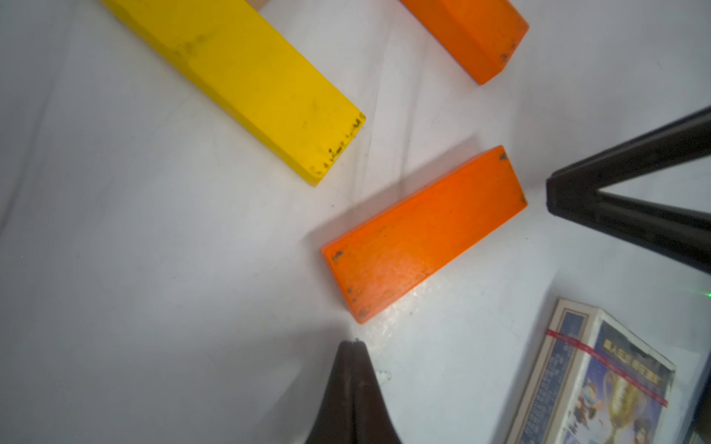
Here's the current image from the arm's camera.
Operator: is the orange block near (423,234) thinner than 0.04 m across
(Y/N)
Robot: Y
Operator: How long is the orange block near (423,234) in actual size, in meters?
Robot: roughly 0.085 m
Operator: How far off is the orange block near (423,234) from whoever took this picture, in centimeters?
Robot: roughly 9.5 cm
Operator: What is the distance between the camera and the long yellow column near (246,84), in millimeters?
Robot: roughly 80 mm
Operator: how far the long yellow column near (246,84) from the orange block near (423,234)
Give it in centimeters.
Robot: roughly 7.8 cm
